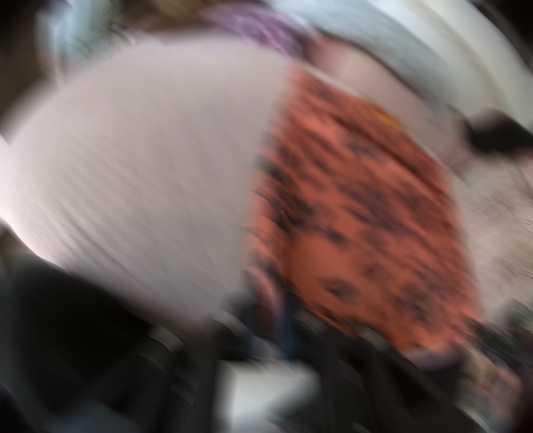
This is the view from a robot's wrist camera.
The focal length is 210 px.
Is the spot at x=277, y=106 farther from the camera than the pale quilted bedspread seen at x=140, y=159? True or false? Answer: true
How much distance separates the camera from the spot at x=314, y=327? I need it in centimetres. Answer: approx. 7.4 centimeters
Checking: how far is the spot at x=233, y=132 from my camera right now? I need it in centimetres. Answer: approx. 20.5 centimeters
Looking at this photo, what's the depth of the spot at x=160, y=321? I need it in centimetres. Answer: approx. 11.9 centimeters
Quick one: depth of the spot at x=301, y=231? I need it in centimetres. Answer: approx. 17.2 centimeters
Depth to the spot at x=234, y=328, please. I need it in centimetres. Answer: approx. 7.5 centimeters
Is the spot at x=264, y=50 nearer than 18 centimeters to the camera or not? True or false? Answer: false
